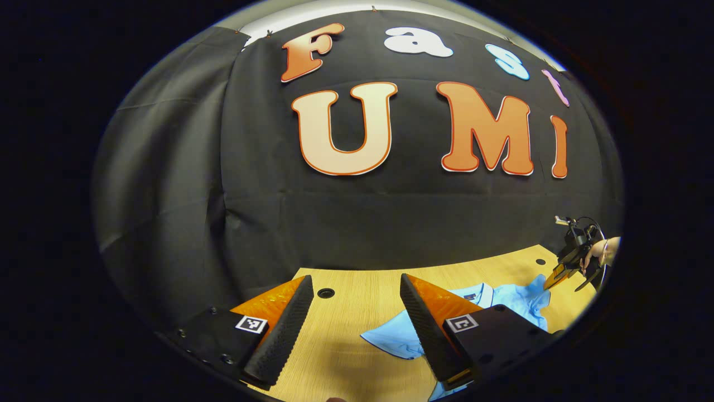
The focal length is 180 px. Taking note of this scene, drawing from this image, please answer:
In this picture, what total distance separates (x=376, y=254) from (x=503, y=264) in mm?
513

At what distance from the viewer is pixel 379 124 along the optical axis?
44.6cm

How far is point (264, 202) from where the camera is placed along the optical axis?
0.54 metres

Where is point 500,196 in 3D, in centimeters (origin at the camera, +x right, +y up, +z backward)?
(48.0, 3.8, -45.7)

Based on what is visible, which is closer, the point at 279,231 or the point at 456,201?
the point at 456,201

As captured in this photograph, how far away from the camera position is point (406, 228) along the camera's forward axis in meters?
0.54

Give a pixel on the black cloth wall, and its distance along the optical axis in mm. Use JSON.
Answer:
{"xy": [357, 223], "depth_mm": 557}

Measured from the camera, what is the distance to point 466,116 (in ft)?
1.24

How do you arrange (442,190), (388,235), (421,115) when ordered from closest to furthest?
1. (421,115)
2. (442,190)
3. (388,235)

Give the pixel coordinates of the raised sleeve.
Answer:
(538, 287)

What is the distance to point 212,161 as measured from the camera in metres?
0.40

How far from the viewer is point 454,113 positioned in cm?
38.2

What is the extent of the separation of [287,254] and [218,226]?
286 mm

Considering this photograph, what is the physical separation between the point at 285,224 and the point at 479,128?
0.72 m

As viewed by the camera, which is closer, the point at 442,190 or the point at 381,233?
the point at 442,190

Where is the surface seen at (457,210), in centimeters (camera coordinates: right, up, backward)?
(31.1, -1.4, -49.7)

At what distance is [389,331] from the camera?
31.4 cm

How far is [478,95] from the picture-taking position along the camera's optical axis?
0.34m

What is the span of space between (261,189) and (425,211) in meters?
0.53
